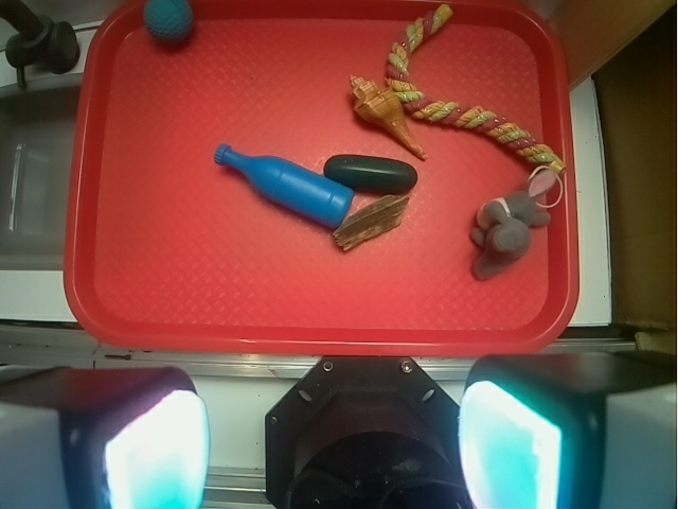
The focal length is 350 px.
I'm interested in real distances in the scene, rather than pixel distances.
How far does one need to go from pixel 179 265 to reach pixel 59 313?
11.2 centimetres

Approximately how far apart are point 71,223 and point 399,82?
0.932 ft

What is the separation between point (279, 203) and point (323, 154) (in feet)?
0.186

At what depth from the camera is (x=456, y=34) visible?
289mm

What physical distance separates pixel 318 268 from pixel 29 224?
0.253 metres

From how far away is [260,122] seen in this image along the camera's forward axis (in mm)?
286

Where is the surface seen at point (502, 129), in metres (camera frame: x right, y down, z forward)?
(0.145, -0.104, 0.272)

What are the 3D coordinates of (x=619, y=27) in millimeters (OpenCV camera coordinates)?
(204, -159, 207)

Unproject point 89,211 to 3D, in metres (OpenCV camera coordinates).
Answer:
(-0.189, -0.039, 0.275)

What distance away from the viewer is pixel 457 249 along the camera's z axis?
279mm

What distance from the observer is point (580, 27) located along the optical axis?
0.245 m

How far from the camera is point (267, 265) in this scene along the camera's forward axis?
11.02 inches

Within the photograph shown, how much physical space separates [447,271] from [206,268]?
0.635ft

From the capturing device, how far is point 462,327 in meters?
0.277

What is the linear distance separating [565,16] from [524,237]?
19.0cm

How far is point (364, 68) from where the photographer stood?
0.287 meters

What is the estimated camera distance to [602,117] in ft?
0.936

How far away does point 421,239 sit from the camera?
0.919 ft
